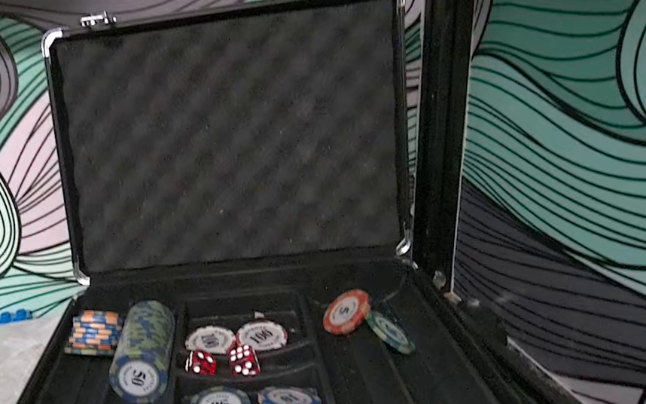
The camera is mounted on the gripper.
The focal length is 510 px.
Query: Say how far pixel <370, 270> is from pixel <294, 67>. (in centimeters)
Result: My estimate is 16.7 centimeters.
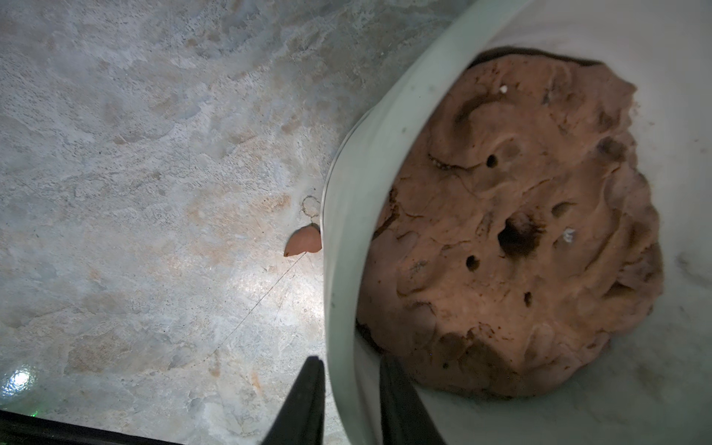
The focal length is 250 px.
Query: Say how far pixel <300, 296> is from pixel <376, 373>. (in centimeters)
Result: My estimate is 16.0 centimeters.
